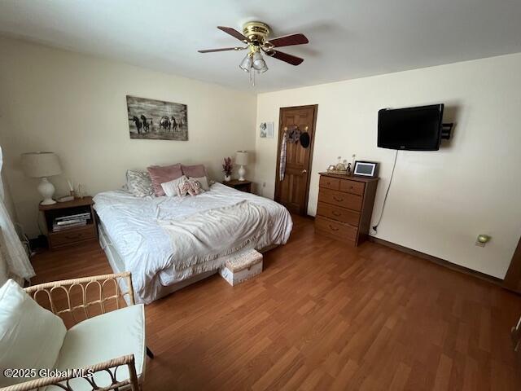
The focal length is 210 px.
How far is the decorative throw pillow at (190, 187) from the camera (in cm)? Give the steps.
Edges: (177, 189), (204, 190)
True size ≈ 37.3 cm
Size in the image = √((204 − 177)² + (190 − 189)²) = 27 px
Distance = focal length × true size ÷ size in the image = 210 × 37.3 ÷ 27 = 290.1 cm
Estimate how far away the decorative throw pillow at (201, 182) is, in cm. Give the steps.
Edges: (190, 177), (207, 191)
True size ≈ 33.7 cm
Size in the image = √((207 − 190)² + (191 − 177)²) = 22 px
Distance = focal length × true size ÷ size in the image = 210 × 33.7 ÷ 22 = 321.7 cm
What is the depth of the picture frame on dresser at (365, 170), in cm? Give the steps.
Edges: (353, 167), (377, 170)
True size ≈ 34.7 cm
Size in the image = √((377 − 353)² + (170 − 167)²) = 24 px
Distance = focal length × true size ÷ size in the image = 210 × 34.7 ÷ 24 = 303.6 cm
